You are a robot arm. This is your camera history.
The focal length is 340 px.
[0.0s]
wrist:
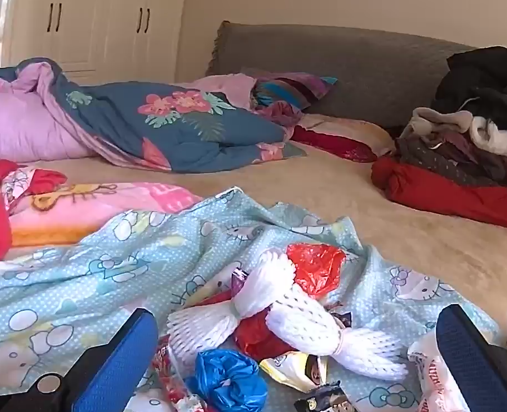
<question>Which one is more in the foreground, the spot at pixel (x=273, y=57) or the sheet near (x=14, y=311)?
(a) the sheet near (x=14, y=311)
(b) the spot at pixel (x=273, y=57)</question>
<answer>a</answer>
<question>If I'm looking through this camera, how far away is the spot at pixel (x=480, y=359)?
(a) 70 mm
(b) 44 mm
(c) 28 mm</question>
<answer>a</answer>
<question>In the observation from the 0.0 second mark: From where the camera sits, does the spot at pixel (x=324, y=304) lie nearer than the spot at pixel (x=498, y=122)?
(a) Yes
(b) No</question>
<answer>a</answer>
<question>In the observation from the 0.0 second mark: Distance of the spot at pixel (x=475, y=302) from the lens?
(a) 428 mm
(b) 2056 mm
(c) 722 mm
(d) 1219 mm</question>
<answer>a</answer>
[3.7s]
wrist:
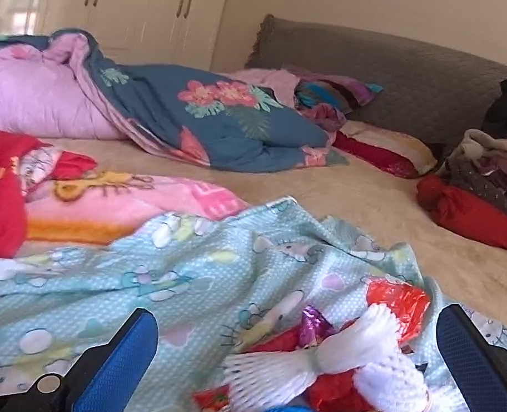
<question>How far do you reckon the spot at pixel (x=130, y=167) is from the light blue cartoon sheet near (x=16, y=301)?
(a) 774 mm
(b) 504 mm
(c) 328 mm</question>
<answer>b</answer>
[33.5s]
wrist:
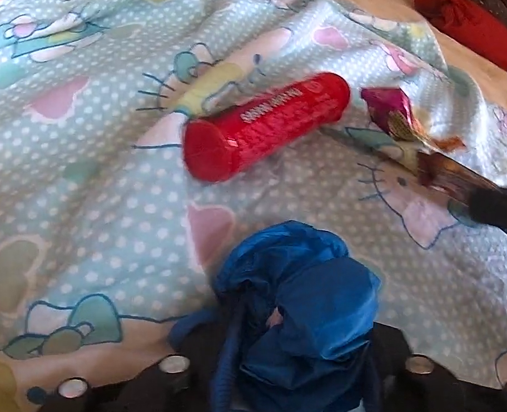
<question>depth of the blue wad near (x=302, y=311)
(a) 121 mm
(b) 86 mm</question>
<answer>b</answer>
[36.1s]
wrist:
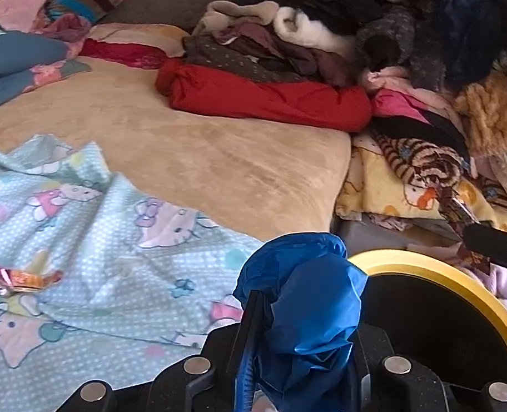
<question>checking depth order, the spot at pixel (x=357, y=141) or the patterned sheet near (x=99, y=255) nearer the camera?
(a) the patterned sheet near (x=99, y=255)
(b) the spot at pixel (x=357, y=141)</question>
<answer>a</answer>
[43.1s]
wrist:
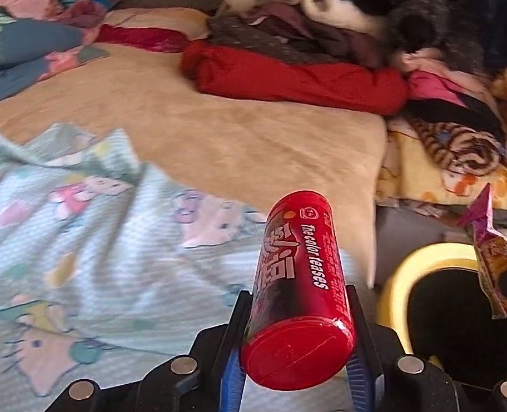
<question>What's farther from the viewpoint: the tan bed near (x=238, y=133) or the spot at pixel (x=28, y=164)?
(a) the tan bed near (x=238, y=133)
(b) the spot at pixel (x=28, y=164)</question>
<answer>a</answer>
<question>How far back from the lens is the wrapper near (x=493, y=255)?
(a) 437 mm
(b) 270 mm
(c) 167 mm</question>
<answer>c</answer>
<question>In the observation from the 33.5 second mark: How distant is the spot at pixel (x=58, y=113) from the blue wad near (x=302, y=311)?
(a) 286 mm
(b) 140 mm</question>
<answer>b</answer>
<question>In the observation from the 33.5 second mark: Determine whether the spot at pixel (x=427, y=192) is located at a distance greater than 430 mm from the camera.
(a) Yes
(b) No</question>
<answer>b</answer>
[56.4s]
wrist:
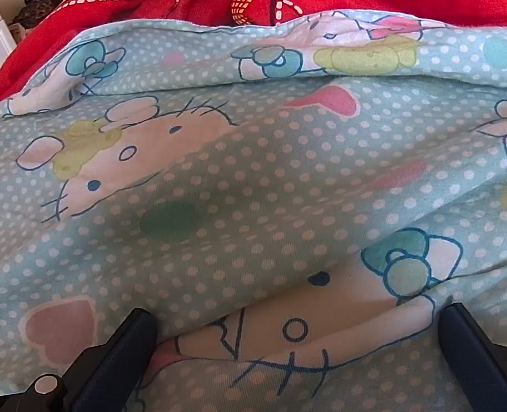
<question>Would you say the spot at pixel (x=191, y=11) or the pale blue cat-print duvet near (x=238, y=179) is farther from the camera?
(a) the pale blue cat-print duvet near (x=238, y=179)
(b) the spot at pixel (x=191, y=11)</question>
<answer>b</answer>
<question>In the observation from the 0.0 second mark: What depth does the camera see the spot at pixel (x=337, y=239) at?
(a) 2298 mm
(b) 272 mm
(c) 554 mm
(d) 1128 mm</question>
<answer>c</answer>
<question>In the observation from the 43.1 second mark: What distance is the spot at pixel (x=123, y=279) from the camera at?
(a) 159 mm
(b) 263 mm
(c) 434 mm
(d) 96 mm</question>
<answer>b</answer>
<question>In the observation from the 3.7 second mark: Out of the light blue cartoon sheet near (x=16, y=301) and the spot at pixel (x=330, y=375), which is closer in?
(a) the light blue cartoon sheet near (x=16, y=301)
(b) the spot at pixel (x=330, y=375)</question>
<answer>b</answer>
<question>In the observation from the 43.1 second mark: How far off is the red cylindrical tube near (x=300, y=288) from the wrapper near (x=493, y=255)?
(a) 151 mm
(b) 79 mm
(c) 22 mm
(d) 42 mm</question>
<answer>a</answer>
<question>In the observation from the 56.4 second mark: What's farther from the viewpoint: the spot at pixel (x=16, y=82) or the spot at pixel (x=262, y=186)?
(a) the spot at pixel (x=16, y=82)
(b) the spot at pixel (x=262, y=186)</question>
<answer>a</answer>
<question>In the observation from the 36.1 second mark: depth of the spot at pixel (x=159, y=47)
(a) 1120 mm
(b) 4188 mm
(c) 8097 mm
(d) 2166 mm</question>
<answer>a</answer>
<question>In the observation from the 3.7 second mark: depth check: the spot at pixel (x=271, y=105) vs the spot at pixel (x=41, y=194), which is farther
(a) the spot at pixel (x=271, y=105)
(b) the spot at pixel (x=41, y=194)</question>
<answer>a</answer>
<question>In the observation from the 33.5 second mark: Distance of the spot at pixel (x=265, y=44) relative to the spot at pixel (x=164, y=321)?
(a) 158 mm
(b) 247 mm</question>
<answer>a</answer>
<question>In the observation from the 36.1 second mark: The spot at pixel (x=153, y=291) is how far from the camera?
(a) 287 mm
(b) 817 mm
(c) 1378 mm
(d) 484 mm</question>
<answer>a</answer>
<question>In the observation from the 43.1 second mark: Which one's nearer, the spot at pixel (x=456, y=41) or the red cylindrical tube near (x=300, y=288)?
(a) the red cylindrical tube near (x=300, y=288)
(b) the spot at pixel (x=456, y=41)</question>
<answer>a</answer>
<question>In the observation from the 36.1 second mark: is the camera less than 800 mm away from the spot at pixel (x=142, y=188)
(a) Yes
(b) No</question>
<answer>a</answer>
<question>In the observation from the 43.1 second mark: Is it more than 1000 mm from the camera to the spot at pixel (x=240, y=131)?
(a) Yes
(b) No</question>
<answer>b</answer>
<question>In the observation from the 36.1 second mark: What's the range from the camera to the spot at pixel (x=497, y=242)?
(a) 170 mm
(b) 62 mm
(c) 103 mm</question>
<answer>a</answer>
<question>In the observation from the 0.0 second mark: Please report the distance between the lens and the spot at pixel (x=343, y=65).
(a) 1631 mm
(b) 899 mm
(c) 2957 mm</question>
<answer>a</answer>
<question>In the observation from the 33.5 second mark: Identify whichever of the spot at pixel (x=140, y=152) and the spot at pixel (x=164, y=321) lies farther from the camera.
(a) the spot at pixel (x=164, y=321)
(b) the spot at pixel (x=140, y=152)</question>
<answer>b</answer>
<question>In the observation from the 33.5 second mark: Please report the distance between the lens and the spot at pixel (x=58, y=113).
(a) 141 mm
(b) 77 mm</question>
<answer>a</answer>
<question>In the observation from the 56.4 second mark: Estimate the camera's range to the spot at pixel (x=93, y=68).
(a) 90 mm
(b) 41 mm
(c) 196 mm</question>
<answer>c</answer>
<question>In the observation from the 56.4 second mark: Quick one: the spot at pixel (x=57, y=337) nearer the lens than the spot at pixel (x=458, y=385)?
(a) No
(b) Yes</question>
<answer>a</answer>
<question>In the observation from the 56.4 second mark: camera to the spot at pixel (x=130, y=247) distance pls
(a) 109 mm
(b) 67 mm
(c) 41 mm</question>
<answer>a</answer>
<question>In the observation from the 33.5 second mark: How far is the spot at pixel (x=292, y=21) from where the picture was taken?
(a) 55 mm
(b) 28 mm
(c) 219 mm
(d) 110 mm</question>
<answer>c</answer>
